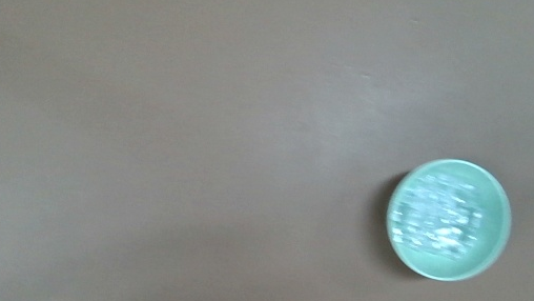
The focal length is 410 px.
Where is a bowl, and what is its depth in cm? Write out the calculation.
Location: (449, 212)
Edges: (387, 219), (510, 219)
Size in pixels = 510 - 387 = 123 px
Actual size ≈ 13.5 cm
Distance = focal length * actual size / size in pixels = 410 * 13.5 / 123 = 45.0 cm
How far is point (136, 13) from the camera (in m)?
0.472
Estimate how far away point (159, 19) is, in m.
0.473
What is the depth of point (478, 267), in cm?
45.7
